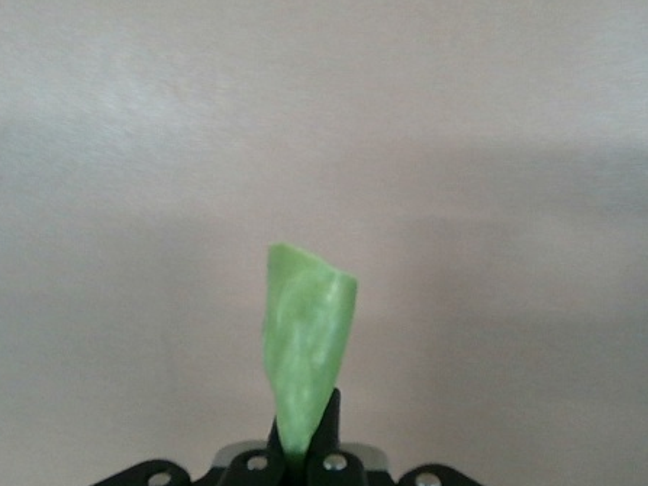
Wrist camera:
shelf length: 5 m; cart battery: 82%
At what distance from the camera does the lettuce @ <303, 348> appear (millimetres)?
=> 129 mm
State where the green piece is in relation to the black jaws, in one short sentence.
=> The green piece is held between the black jaws.
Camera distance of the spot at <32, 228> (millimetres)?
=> 250 mm
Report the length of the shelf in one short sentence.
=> The shelf is 5 m long.
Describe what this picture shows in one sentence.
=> A black gripper holds a thin, light green leaf-like piece in front of a plain, slightly shiny greyish surface.
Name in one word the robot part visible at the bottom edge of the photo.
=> Gripper
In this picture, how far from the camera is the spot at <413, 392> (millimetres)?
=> 249 mm
